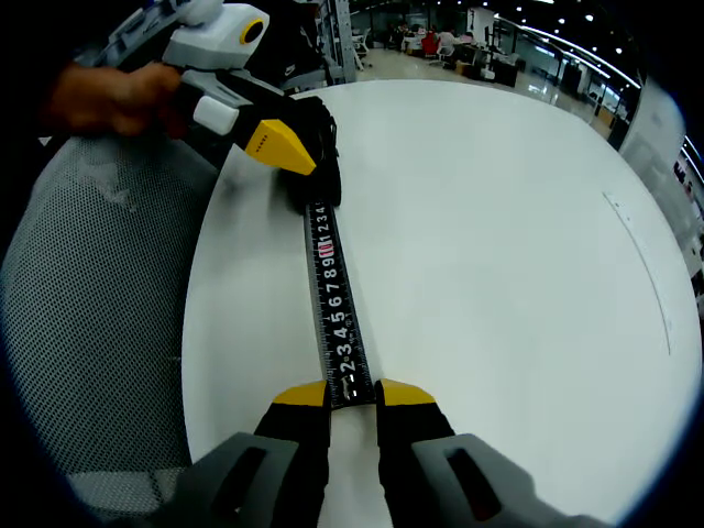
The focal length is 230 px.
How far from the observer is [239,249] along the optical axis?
0.608 feet

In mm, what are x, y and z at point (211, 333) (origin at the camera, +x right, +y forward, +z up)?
(-110, 149, -47)

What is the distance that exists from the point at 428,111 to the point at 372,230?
0.889 ft

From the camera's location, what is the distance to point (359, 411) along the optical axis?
0.384 ft

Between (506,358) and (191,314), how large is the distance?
9.48 inches

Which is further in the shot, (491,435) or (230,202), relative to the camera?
(230,202)

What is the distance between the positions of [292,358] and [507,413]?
0.478 feet

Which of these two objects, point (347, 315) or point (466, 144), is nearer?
point (347, 315)

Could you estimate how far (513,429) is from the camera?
0.098m

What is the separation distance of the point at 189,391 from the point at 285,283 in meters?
0.118

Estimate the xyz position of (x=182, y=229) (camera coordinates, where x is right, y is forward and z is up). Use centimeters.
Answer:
(-19.8, 20.8, 4.9)

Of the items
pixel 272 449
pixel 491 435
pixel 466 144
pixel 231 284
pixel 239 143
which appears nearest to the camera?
pixel 272 449

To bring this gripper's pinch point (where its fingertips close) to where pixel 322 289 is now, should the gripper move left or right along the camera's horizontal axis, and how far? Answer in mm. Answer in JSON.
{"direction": "left", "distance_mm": 24}

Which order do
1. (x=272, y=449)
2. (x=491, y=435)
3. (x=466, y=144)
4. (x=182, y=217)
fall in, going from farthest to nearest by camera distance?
(x=466, y=144) > (x=182, y=217) > (x=491, y=435) > (x=272, y=449)

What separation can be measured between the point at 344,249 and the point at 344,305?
2.13 inches

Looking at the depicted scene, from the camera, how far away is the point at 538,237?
16.5 centimetres

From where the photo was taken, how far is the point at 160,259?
172 millimetres

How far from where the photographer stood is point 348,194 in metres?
0.204

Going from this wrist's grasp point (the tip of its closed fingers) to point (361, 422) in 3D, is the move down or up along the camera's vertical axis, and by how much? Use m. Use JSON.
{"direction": "down", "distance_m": 0.026}

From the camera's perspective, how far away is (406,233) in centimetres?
17.6

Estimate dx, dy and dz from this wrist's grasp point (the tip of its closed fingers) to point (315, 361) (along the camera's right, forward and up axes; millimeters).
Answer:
(-29, 10, 6)

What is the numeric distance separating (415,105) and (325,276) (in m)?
0.353

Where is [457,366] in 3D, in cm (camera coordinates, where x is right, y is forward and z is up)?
(6.2, 12.5, -5.8)

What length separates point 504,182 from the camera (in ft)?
0.661

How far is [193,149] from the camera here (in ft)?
0.749

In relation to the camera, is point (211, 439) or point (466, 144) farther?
point (466, 144)

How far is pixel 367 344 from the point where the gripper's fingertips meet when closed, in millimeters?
22
